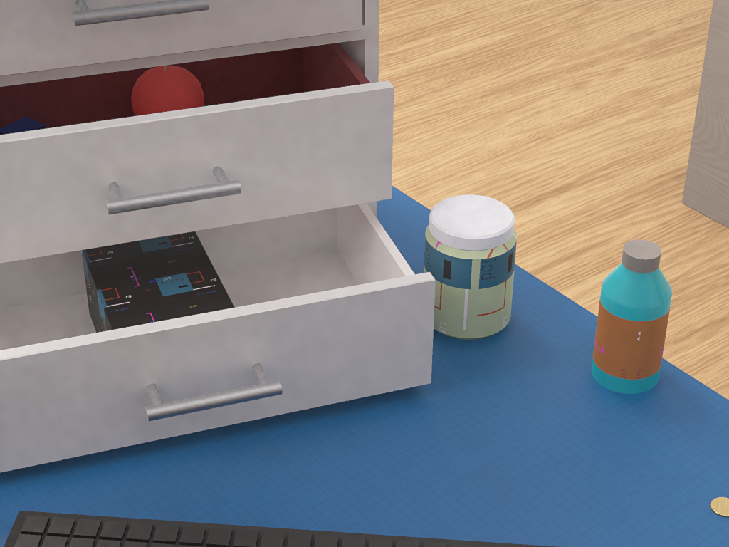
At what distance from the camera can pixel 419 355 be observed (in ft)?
3.595

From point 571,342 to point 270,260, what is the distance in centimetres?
28.9

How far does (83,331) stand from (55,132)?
0.227m

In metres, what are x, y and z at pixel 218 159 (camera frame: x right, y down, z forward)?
(-0.114, -0.088, 1.058)

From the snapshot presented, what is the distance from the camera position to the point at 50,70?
1.071 meters

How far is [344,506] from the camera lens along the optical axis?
1.014 meters

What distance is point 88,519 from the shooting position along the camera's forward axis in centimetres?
97.5

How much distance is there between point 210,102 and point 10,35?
0.273m

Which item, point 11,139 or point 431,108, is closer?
point 11,139

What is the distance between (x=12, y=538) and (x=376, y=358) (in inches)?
12.18

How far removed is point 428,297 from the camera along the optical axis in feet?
3.501

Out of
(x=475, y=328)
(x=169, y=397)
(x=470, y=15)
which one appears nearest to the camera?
(x=169, y=397)

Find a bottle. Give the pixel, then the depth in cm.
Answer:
[632,321], 109.0 cm

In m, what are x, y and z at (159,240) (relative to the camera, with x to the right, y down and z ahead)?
(-0.176, -0.028, 1.168)

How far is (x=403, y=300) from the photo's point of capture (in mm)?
1060

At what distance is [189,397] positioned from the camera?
104.1cm

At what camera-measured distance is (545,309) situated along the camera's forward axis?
48.49 inches

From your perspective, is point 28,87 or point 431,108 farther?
point 431,108
